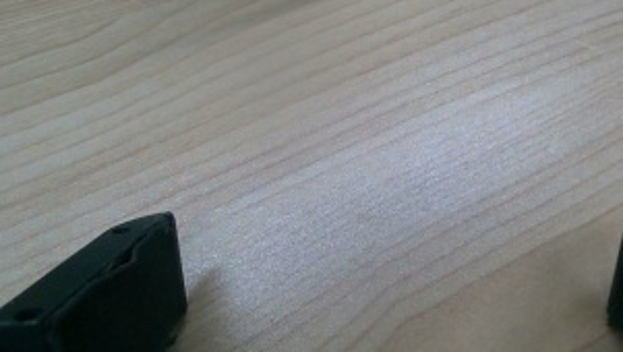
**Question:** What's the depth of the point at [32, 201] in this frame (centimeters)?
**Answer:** The depth is 11.6 centimeters.

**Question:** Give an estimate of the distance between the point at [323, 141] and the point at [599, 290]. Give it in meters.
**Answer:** I get 0.074 meters.

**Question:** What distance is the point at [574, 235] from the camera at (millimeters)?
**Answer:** Depth: 99 millimeters.

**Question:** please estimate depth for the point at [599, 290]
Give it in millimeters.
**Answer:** The camera is 92 millimeters from the point at [599, 290].

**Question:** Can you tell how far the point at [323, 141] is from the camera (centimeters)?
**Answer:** I'd estimate 11.8 centimeters.

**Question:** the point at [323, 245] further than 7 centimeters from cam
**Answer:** yes

